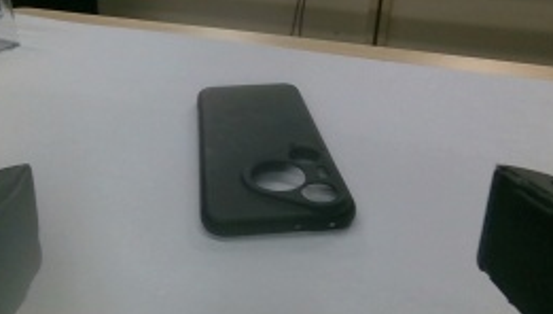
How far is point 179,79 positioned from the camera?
0.397 metres

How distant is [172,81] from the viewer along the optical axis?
39.4 centimetres

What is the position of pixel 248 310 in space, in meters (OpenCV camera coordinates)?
(-0.012, 0.064, 0.192)

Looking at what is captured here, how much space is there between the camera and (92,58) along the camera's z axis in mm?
440

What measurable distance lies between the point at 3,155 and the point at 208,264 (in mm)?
173

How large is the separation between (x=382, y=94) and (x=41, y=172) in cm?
25.8

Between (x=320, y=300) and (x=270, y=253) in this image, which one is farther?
(x=270, y=253)

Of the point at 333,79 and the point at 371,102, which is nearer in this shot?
the point at 371,102

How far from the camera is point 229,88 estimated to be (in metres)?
0.358

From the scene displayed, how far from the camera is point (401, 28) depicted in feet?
5.087

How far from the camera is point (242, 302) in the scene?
19.6cm

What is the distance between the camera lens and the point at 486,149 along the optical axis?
0.306 meters

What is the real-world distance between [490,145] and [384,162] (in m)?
0.072

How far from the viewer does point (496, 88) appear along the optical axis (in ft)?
1.272

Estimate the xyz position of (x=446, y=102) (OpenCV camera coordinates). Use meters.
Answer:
(0.125, -0.041, 0.364)

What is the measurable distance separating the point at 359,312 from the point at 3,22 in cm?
45.3

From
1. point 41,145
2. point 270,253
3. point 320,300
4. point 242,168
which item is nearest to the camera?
point 320,300

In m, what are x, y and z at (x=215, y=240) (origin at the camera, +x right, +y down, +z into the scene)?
(-0.031, 0.041, 0.226)

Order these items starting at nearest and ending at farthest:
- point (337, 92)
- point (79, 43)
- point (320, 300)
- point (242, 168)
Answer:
point (320, 300) < point (242, 168) < point (337, 92) < point (79, 43)

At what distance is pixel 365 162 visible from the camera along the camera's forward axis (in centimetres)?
29.1

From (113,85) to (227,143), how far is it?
0.512 ft

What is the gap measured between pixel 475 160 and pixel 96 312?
0.231 m
